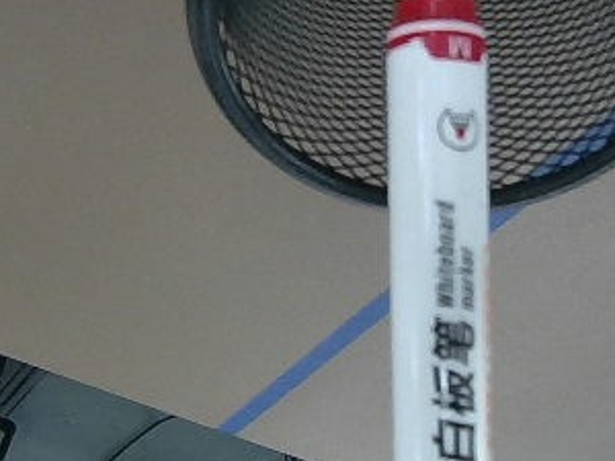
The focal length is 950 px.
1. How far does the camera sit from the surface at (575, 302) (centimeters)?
The camera is 39.6 centimeters from the surface at (575, 302).
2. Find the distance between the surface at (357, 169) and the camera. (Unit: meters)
Roughly 0.210 meters from the viewpoint.
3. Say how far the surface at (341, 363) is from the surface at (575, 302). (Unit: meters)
~0.112 meters
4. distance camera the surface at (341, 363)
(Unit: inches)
Around 17.3 inches.
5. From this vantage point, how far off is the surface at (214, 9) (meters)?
It's 0.173 meters away.
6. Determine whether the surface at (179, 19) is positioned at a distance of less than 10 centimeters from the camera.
no
